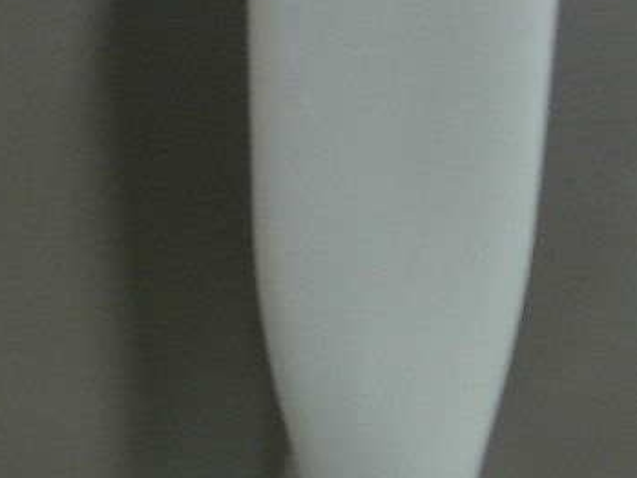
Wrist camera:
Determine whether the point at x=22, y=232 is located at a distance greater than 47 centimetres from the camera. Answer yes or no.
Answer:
no
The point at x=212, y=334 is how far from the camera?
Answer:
approx. 19.7 centimetres
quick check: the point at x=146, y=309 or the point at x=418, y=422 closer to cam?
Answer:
the point at x=418, y=422
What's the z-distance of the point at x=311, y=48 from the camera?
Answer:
approx. 12.5 centimetres
